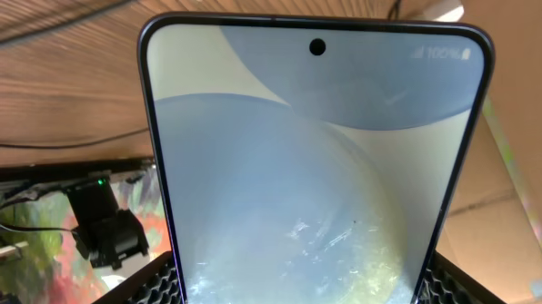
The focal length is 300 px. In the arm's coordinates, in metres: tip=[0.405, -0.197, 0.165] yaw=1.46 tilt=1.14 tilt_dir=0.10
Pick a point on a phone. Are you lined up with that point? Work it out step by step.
Phone: at (314, 112)
Spot straight below the gripper: (288, 268)
Error right in the image ≈ 0.023 m
Error up in the image ≈ 0.031 m
Image right, in the arm's axes = (cos(yaw), sin(yaw)) = (cos(1.46), sin(1.46)) = (0.111, 0.994)
Image up, in the arm's axes = (-sin(yaw), cos(yaw)) = (-0.994, 0.111)
Move = error right × image right + error up × image up = 0.023 × (0.111, 0.994) + 0.031 × (-0.994, 0.111) = (-0.028, 0.026) m
Goal = tip + move = (0.405, -0.197) + (-0.028, 0.026) = (0.377, -0.171) m
Length of the move = √((-0.028)² + 0.026²) = 0.038 m
Lined up (within 0.02 m)? 0.038 ≥ 0.02, so no
